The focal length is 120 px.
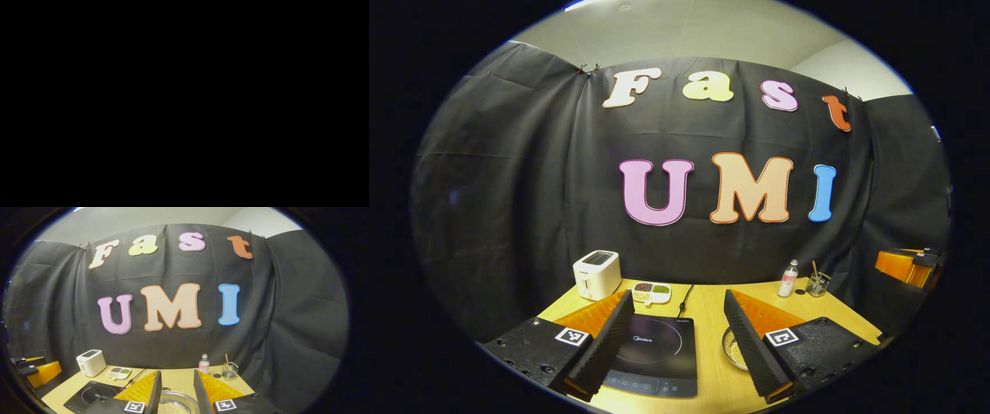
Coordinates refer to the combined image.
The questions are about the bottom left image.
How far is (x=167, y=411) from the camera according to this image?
29.5 centimetres

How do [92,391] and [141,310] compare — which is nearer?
[92,391]

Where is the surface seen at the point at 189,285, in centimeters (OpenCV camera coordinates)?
(3.0, -17.9, 72.0)

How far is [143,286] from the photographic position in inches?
27.43

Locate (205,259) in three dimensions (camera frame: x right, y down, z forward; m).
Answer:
(0.147, -0.412, 0.733)

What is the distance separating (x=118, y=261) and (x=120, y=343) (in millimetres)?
684

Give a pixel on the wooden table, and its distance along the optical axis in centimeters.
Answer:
(175, 381), 56.4 centimeters

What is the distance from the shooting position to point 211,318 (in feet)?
2.415

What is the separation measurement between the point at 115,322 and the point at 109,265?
49.2cm

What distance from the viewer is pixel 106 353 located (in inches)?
26.68

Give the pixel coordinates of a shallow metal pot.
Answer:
(175,413)

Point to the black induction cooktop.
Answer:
(92, 395)

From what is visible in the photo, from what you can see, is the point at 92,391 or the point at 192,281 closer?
the point at 92,391

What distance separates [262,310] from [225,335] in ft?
1.268

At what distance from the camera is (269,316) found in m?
0.729

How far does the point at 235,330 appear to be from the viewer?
0.749 metres

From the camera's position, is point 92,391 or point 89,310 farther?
point 89,310

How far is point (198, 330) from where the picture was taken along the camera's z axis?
0.730 metres

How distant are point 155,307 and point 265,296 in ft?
2.690

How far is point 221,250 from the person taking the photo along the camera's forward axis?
742 mm
